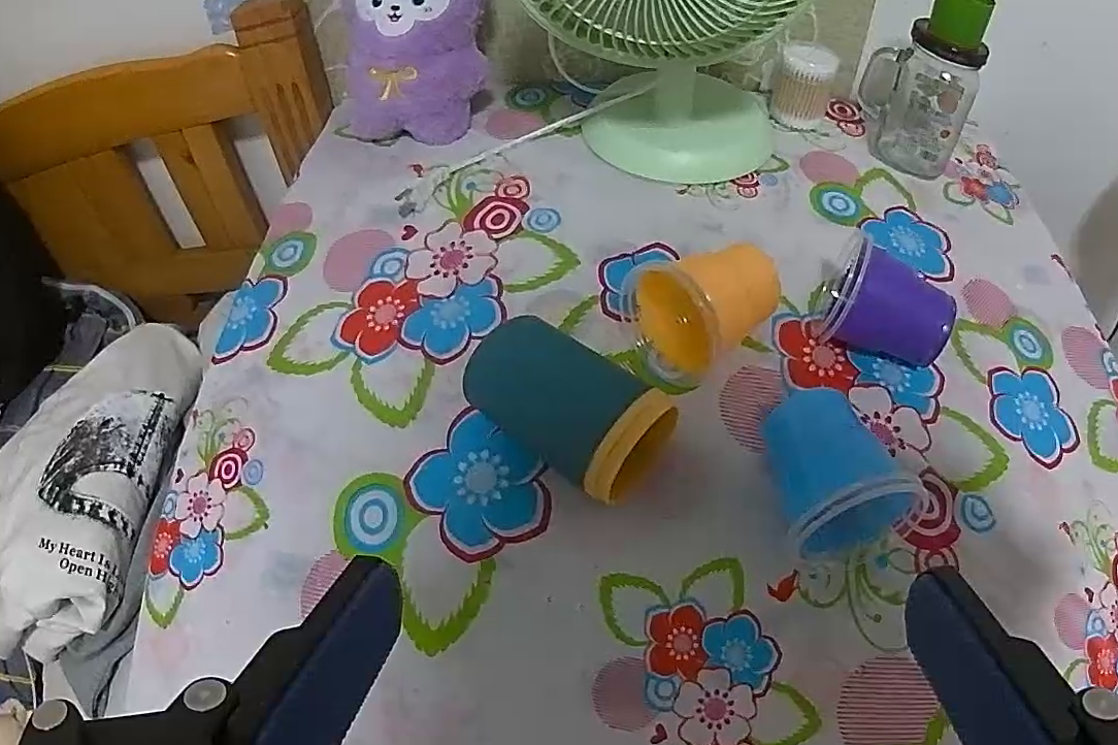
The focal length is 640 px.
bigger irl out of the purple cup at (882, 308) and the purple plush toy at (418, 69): the purple plush toy
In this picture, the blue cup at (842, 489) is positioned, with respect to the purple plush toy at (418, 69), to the right.
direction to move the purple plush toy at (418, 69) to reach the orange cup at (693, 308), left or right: right
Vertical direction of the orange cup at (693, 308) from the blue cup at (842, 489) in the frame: up
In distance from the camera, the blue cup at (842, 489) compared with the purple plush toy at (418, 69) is closer.
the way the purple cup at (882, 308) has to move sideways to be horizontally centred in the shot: left.
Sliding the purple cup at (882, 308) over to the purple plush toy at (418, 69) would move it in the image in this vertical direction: up.
